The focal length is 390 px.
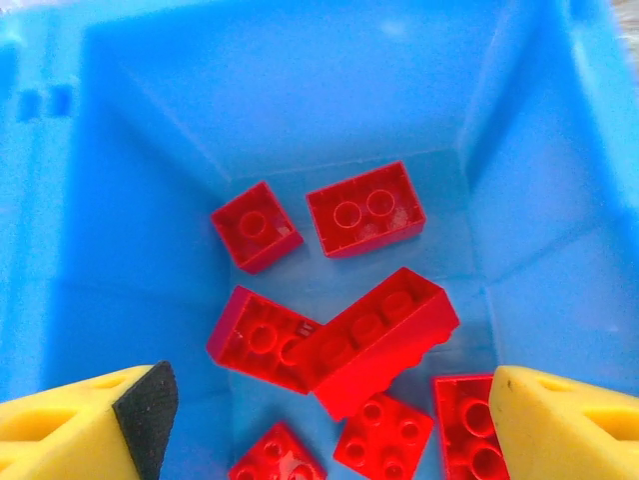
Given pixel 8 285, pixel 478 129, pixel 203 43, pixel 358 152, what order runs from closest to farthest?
1. pixel 8 285
2. pixel 203 43
3. pixel 478 129
4. pixel 358 152

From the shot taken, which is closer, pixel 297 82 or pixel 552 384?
pixel 552 384

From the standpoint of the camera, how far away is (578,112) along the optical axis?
101mm

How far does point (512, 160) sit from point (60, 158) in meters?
0.147

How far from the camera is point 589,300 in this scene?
0.108 metres

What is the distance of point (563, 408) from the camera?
6.7 centimetres

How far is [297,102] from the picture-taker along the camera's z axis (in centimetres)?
15.9

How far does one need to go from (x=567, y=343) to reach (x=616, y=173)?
0.186ft

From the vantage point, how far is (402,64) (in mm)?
143

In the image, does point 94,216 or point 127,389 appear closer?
point 127,389

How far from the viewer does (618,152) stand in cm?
9.2

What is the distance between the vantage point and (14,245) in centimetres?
10.3

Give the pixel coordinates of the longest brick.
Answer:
(374, 339)

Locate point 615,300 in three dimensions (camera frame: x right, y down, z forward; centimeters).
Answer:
(7.3, 1.5, 9.7)

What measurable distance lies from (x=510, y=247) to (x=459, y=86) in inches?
2.64

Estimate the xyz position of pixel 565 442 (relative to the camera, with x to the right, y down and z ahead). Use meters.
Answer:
(0.040, 0.033, 0.064)

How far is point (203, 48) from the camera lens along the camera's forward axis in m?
0.129

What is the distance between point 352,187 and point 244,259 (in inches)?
2.40
